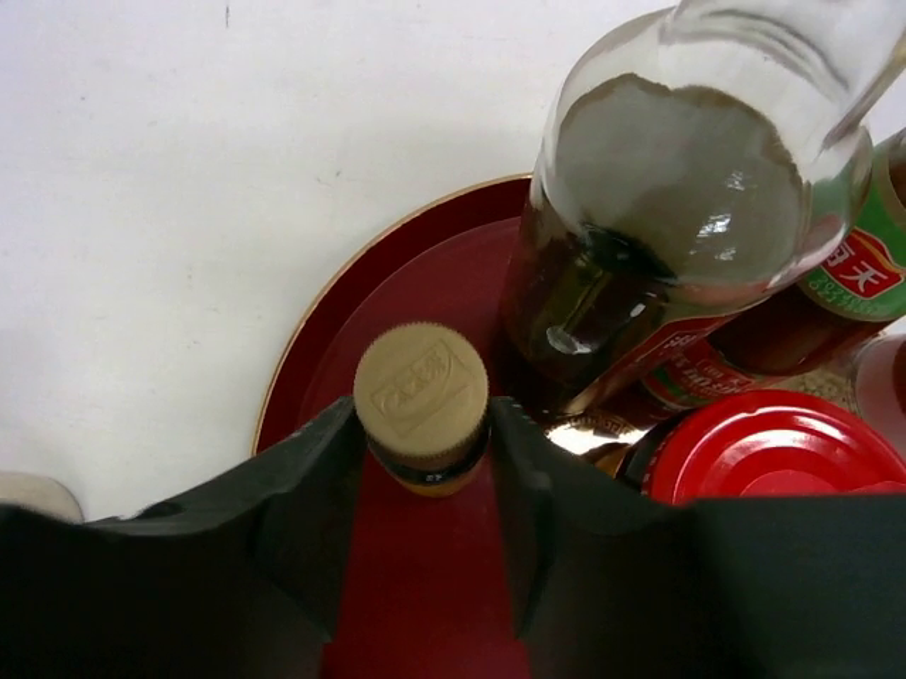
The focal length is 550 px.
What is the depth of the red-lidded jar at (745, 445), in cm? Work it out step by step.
Actual span ≈ 5.3 cm
Opposite edges: (657, 450), (883, 438)
Apparent span = √((883 − 657)² + (450 − 438)²) = 226 px
Distance = focal length × actual span / apparent span = 550 × 5.3 / 226 = 12.9 cm
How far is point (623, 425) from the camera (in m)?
0.264
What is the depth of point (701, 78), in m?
0.097
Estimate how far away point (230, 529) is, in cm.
6.0
